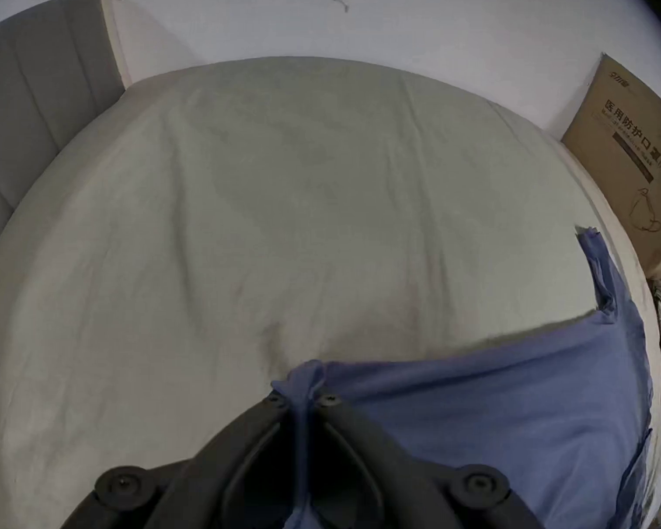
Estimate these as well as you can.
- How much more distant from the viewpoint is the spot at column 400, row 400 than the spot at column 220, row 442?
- Approx. 3 in.
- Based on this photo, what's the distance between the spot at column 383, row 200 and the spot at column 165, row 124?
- Approx. 12 in.
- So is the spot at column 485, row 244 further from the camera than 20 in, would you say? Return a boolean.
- False
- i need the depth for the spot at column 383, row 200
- Approx. 8 in.
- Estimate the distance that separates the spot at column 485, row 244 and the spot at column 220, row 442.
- Approx. 9 in.
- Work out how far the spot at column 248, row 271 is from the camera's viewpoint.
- Approx. 6 in.
